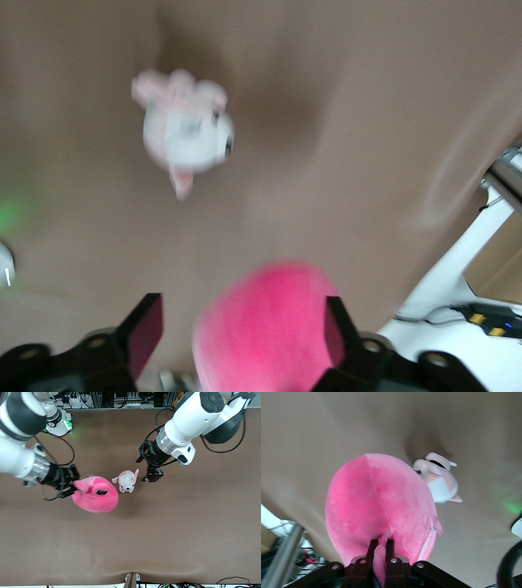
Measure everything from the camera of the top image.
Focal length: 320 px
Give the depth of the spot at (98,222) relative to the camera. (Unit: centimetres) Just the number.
68.0
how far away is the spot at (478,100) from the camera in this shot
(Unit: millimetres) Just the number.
485
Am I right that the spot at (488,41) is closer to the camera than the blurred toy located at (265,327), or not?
no
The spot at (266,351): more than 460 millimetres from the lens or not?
no
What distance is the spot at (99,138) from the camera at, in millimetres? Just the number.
562
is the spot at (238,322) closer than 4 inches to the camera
no
